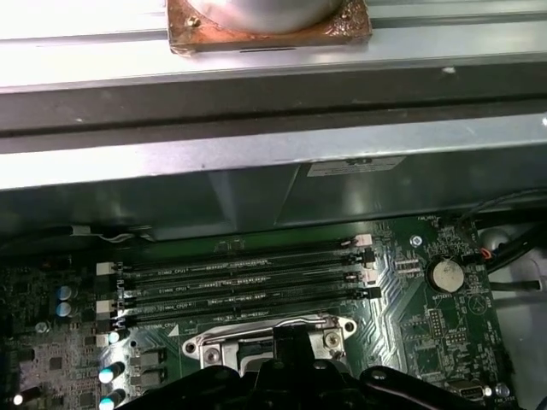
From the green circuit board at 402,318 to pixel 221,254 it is 12 cm.
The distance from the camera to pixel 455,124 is 7 cm.
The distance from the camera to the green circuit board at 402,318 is 21 cm.
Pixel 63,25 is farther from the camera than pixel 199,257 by 5 cm.
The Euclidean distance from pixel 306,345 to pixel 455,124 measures 9 cm.
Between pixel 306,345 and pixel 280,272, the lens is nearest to pixel 306,345.
